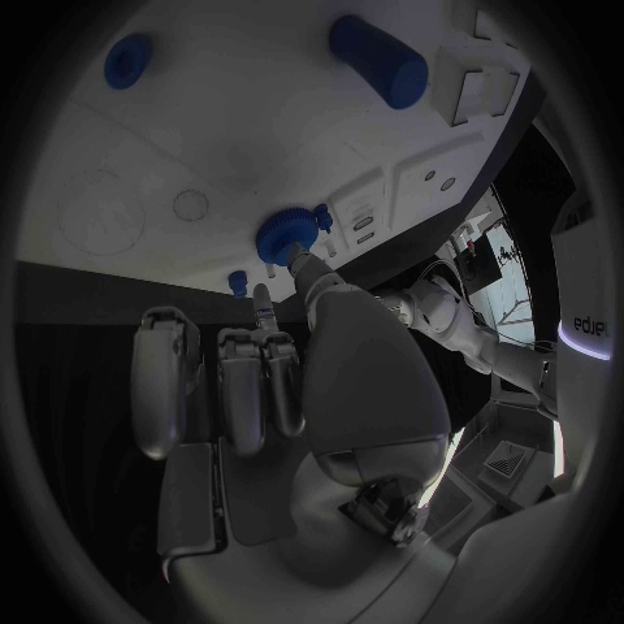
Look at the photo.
Can you see the gear? (Y/N)

Y

